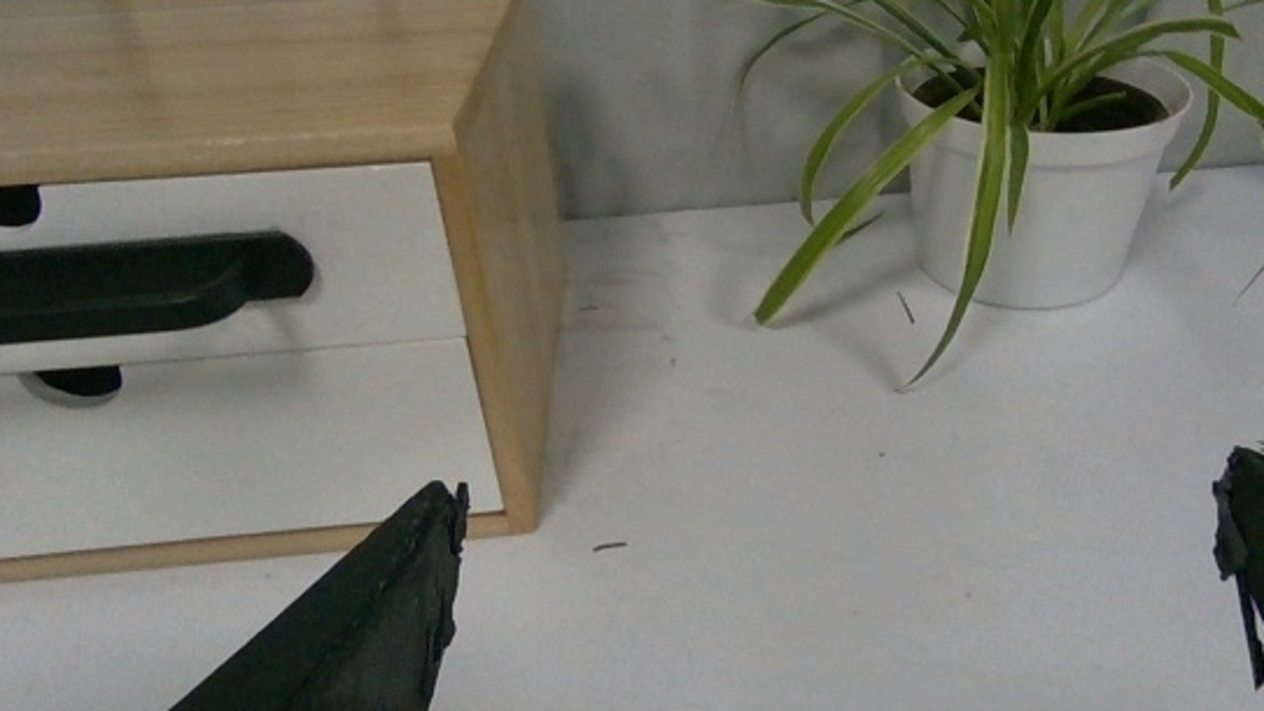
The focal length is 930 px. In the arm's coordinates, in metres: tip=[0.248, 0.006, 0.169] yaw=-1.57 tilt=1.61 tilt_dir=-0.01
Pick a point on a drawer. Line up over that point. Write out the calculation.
Drawer: pixel (290, 439)
Going straight down, the gripper lands: below the picture
Gap right in the picture ≈ -0.202 m
Gap up in the picture ≈ 0.247 m
Picture right, in the arm's axes = (cos(yaw), sin(yaw)) = (cos(-1.57), sin(-1.57)) = (0.001, -1.000)
Picture up, in the arm's axes = (-sin(yaw), cos(yaw)) = (1.000, 0.001)
Move = gap right × picture right + gap up × picture up = -0.202 × (0.001, -1.000) + 0.247 × (1.000, 0.001) = (0.247, 0.202) m
Target = tip + move = (0.248, 0.006) + (0.247, 0.202) = (0.495, 0.208) m
Distance to move = √(0.247² + 0.202²) = 0.319 m
Lined up before moving (within 0.02 m)? 0.319 ≥ 0.02, so no
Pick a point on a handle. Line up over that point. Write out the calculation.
Handle: pixel (166, 283)
Going straight down, the gripper lands: below the picture
Gap right in the picture ≈ -0.211 m
Gap up in the picture ≈ 0.215 m
Picture right, in the arm's axes = (cos(yaw), sin(yaw)) = (cos(-1.57), sin(-1.57)) = (0.001, -1.000)
Picture up, in the arm's axes = (-sin(yaw), cos(yaw)) = (1.000, 0.001)
Move = gap right × picture right + gap up × picture up = -0.211 × (0.001, -1.000) + 0.215 × (1.000, 0.001) = (0.215, 0.211) m
Target = tip + move = (0.248, 0.006) + (0.215, 0.211) = (0.463, 0.217) m
Distance to move = √(0.215² + 0.211²) = 0.301 m
Lined up before moving (within 0.02 m)? 0.301 ≥ 0.02, so no
